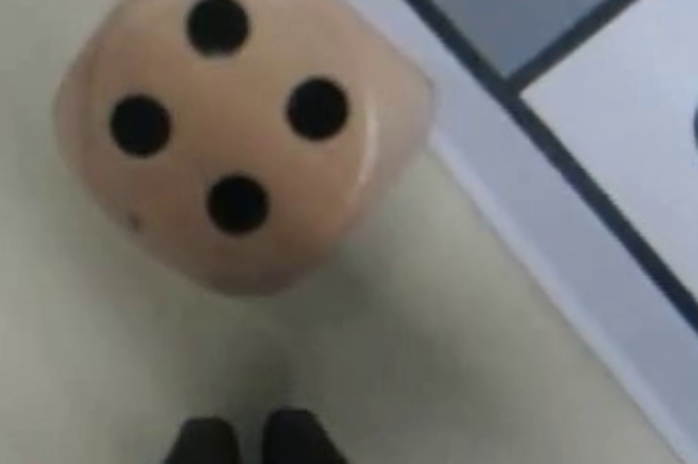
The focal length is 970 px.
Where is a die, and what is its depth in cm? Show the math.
Location: (236, 116)
Endpoints: (112, 10), (355, 220)
Span in pixels = √((355 - 112)² + (220 - 10)²) = 321 px
Physical span ≈ 3.0 cm
Depth = focal length · physical span / span in pixels = 970 · 3.0 / 321 = 9.1 cm
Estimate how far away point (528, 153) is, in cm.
11.5
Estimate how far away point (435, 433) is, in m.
0.125
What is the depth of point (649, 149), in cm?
11.4
